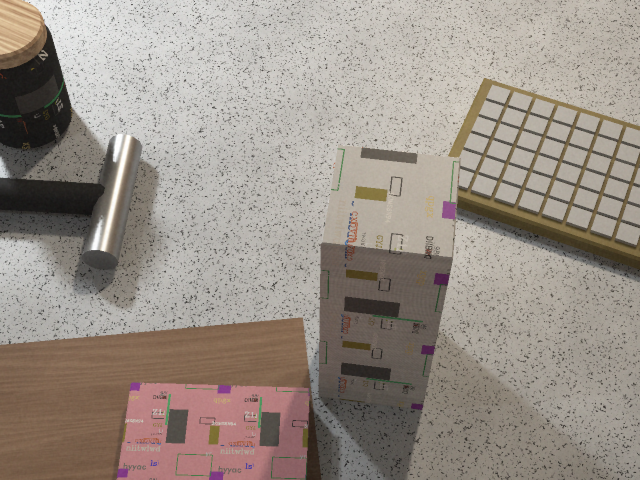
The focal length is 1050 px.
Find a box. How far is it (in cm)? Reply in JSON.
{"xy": [384, 273], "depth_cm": 59.0}
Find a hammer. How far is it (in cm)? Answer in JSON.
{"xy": [87, 200], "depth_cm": 79.7}
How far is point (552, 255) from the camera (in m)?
0.80
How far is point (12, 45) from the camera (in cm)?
77.1
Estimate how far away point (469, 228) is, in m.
0.81
